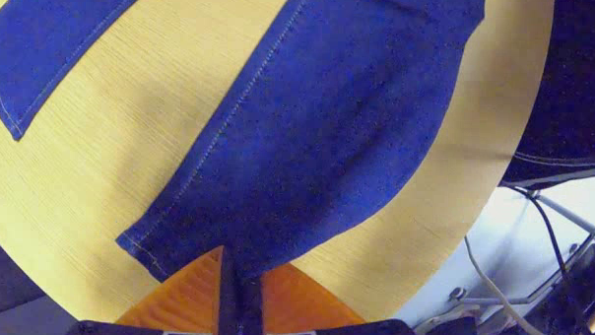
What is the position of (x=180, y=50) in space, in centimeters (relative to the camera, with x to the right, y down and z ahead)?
(-9.4, -10.7, 22.7)

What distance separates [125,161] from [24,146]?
12.3 centimetres

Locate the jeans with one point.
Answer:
(342, 45)

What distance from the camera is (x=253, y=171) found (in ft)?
0.76

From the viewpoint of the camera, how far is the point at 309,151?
23.2cm

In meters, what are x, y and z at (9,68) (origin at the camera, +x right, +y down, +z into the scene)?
(-0.297, -0.102, 0.209)

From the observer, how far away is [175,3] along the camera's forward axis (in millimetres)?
223

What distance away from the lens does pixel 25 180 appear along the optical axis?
0.732 feet

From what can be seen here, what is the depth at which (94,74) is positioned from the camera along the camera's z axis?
222mm

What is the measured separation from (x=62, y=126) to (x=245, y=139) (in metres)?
0.17

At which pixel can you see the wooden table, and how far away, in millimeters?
(165, 45), 225 millimeters

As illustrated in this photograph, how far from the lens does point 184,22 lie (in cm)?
22.5

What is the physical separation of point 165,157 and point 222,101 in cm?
6.7

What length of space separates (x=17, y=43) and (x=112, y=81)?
14.7 centimetres

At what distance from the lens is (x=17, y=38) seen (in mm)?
207

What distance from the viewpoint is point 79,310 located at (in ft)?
0.77
